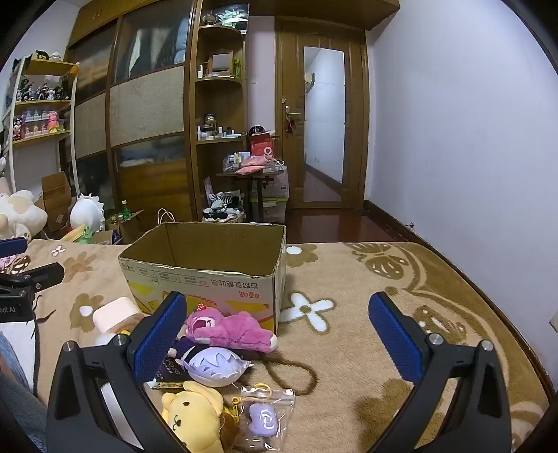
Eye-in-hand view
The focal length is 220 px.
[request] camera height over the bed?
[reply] ~9.6 inches.
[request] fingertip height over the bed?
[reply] ~6.2 inches.
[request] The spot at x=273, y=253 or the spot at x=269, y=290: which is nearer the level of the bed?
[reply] The spot at x=273, y=253.
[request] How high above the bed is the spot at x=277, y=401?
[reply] ~0.0 inches.
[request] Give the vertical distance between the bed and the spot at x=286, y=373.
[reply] ~0.0 inches.
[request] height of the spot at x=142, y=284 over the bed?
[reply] ~2.7 inches.
